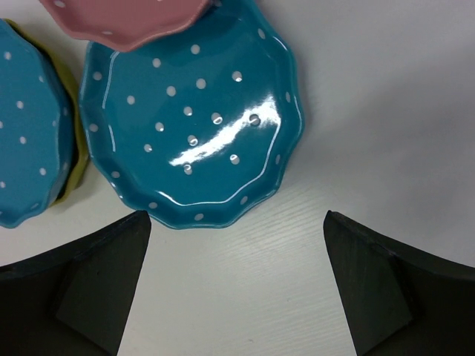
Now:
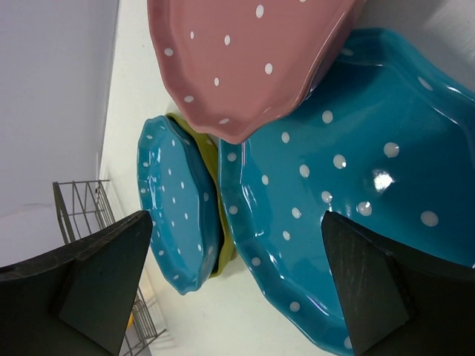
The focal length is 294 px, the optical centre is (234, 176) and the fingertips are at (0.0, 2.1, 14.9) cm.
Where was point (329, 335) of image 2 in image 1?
[184, 218]
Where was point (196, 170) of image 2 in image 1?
[54, 85]
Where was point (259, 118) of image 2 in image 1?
[147, 34]
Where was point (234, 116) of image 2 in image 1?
[118, 31]
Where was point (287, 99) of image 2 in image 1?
[181, 20]
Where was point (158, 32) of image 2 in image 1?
out of view
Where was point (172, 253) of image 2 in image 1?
out of view
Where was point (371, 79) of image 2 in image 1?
[230, 27]
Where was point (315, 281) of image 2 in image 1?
[173, 185]
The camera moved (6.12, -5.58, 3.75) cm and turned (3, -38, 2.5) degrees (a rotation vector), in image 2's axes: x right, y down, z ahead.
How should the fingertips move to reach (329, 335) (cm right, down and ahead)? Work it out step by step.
Same point in image 1: (184, 218)
Lens distortion: small
Corrected for the turn = (184, 218) rotated by (-3, 38, -2.5) degrees = (396, 238)
Shift in y = 238 - 335 = -97 px
Pixels from centre = 238 - 176 = 62 px
Depth = (focal length * move down - pixels from centre * move ahead) / shift = (294 * (-5.58) - 62 * 3.75) / (-97) = (-1640.52 - 232.5) / (-97) = -1873.02 / (-97) = 19.3 cm
Right of the camera ≈ 6.3 cm
Down from the camera ≈ 10.6 cm
Offset = (right, down, depth) - fingertips = (6.3, 10.6, 19.3) - (0.0, 2.1, 14.9) = (6.3, 8.5, 4.4) cm
Is that point where the fingertips would close? no
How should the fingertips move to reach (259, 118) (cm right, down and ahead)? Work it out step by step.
Same point in image 1: (147, 34)
Lens distortion: small
Corrected for the turn = (147, 34) rotated by (-3, 38, -2.5) degrees = (343, 49)
Shift in x = 343 - 259 = 84 px
Pixels from centre = 343 - 234 = 109 px
Depth = (focal length * move right - pixels from centre * move ahead) / shift = (294 * 6.12 - 109 * 3.75) / 84 = (1799.28 - 408.75) / 84 = 1390.53 / 84 = 16.6 cm
Right of the camera = (x - centre x) * depth / focal length = (259 - 234) * 16.6 / 294 = 1.4 cm
Down from the camera = (y - centre y) * depth / focal length = (118 - 176) * 16.6 / 294 = -3.3 cm
Offset = (right, down, depth) - fingertips = (1.4, -3.3, 16.6) - (0.0, 2.1, 14.9) = (1.4, -5.4, 1.7) cm
Is that point where the fingertips would close? no
